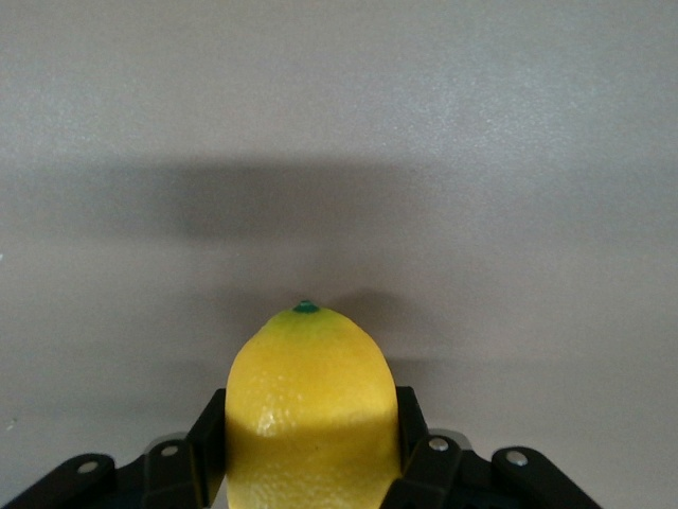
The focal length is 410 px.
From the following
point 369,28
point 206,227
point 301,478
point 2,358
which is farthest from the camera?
point 2,358

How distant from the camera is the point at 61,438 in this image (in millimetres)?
192

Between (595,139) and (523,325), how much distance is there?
7.4 centimetres

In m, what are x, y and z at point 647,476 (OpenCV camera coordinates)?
(0.133, 0.096, 0.177)

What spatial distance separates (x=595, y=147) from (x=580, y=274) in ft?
0.16

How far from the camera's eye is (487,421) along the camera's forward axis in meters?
0.18

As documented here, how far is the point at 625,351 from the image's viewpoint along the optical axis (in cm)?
16.4

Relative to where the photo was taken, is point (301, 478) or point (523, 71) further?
point (523, 71)

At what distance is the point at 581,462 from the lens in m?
0.18

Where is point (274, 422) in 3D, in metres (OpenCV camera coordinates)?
(-0.019, 0.046, 0.113)

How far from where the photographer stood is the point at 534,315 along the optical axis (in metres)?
0.16

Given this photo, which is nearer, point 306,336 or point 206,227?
point 306,336

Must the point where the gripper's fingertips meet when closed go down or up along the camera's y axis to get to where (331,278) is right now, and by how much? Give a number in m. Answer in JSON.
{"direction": "up", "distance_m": 0.051}

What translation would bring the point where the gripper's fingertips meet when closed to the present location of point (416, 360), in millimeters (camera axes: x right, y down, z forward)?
(42, -16, 7)

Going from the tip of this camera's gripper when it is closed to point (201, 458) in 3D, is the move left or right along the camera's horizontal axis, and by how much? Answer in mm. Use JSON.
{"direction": "left", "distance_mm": 30}

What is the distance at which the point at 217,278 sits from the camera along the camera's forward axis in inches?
6.61

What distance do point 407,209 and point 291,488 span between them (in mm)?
101

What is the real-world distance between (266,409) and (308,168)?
0.284ft

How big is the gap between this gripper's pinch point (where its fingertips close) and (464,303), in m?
0.07

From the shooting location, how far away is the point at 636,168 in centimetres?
14.8

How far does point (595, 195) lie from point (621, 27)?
0.186 ft

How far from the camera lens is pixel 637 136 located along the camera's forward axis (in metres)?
0.14

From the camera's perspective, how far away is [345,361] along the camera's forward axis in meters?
0.12

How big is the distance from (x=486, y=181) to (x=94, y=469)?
0.15 m

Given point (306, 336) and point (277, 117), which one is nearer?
point (306, 336)

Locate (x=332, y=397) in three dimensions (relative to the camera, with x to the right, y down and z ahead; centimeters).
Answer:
(-0.3, 4.0, 11.6)

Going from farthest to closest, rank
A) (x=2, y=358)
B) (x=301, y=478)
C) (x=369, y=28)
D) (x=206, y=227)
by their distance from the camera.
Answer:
(x=2, y=358) → (x=206, y=227) → (x=369, y=28) → (x=301, y=478)
